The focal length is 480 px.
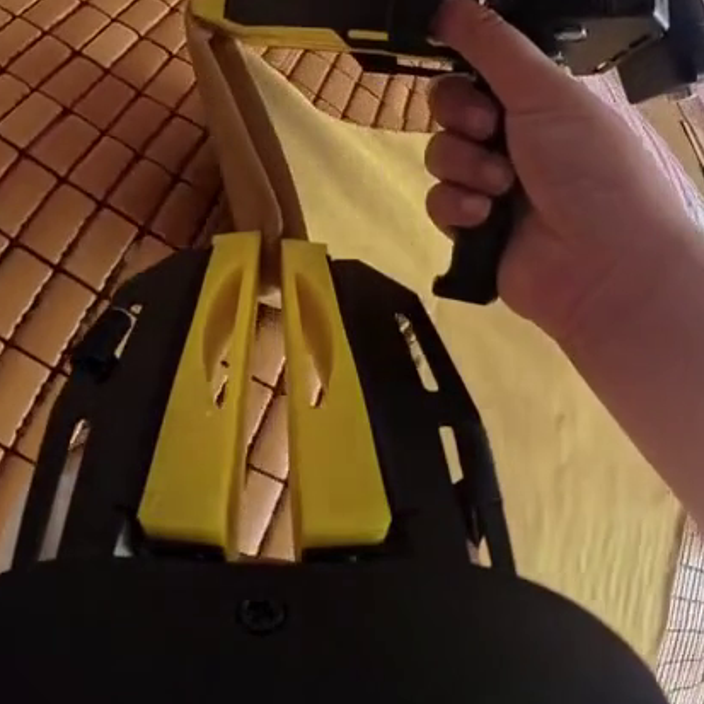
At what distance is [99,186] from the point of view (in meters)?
0.229

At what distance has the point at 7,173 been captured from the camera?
7.81 inches

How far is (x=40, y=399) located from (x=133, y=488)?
0.568 feet

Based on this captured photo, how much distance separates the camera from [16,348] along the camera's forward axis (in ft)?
0.639

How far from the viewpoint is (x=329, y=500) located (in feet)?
0.234

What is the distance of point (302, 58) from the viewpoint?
1.079 feet

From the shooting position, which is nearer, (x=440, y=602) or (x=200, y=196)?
(x=440, y=602)

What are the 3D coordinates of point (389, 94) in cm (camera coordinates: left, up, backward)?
(-3.8, 21.9, -37.6)

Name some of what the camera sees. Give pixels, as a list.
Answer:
- deep yellow t-shirt (413, 254)

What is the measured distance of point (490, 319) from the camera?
1.271 feet

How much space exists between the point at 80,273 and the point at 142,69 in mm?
149

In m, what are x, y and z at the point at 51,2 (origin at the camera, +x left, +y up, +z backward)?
(0.200, 0.227, -0.221)

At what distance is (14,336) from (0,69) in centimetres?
16.6

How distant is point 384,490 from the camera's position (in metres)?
0.074

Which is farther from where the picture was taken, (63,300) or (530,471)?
(530,471)

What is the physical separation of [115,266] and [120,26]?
18.0cm

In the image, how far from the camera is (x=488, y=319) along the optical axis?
386mm

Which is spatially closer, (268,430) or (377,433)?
(377,433)
